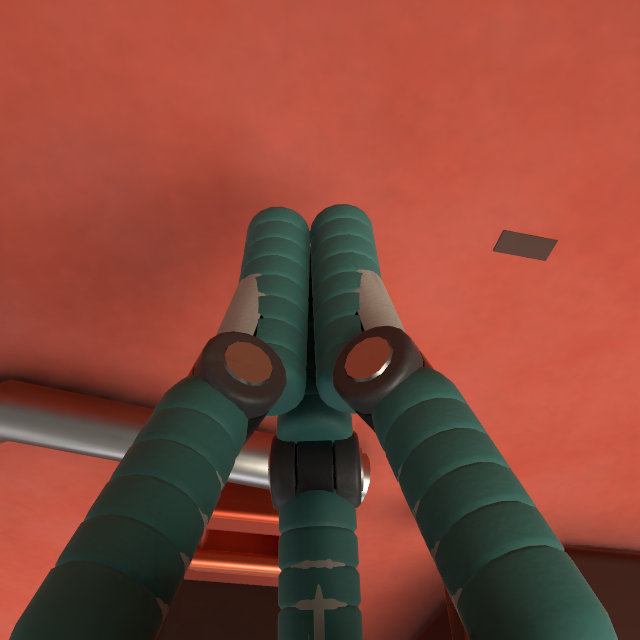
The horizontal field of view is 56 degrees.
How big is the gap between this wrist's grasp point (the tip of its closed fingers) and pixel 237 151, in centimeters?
5.2

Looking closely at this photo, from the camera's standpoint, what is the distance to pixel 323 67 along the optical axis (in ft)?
0.48

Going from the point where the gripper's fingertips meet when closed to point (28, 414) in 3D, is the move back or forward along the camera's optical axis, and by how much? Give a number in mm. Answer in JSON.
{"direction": "forward", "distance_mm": 80}

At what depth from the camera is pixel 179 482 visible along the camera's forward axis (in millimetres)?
74

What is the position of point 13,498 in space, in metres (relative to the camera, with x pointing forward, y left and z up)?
(0.279, 0.142, -0.083)

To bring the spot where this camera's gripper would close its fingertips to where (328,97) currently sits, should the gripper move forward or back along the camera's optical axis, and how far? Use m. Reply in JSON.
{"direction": "forward", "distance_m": 0.023}

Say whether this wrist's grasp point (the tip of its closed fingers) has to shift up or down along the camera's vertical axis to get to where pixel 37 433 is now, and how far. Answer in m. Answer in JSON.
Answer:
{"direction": "down", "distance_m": 0.050}

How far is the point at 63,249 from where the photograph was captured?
0.18 meters

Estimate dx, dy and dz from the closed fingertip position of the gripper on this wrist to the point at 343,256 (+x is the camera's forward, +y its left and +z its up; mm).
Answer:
(-15, -6, 2)

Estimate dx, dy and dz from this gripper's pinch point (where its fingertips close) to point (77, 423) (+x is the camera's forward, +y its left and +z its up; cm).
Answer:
(8.5, 8.4, -4.7)

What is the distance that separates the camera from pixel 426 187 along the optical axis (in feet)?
0.56

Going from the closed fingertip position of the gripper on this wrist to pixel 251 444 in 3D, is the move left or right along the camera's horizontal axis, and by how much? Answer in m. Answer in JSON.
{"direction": "left", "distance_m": 0.025}

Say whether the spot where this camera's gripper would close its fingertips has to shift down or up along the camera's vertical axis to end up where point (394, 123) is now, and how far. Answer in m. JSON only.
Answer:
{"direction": "up", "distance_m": 0.041}

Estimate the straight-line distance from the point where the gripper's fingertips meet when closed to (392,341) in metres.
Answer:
0.04

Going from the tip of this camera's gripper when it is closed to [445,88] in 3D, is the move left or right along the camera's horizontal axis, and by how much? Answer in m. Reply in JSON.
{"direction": "right", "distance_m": 0.033}

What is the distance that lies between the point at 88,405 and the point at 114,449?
0.02 m

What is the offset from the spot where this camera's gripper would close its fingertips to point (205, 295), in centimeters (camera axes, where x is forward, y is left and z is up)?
(6.7, 3.5, -0.2)

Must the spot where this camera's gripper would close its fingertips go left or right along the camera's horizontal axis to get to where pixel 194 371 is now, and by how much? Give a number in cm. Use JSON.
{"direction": "left", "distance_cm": 1.7}

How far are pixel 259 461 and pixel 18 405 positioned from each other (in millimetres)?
88
